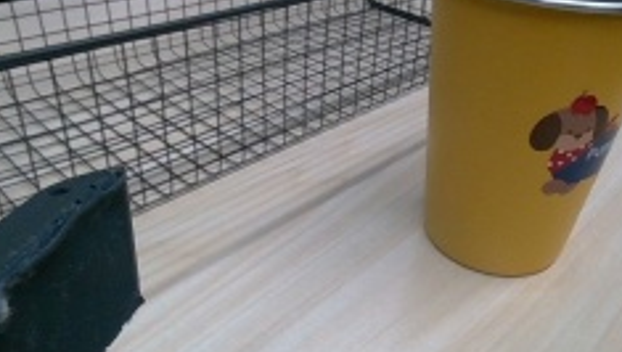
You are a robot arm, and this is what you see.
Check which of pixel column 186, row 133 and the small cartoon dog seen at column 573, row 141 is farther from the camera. pixel column 186, row 133
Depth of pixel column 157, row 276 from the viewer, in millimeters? 220
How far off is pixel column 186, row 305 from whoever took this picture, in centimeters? 20.8
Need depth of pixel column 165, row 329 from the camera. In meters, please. 0.199
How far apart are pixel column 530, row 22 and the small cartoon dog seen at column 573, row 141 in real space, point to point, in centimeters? 4.5
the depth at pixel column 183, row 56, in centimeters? 39.7
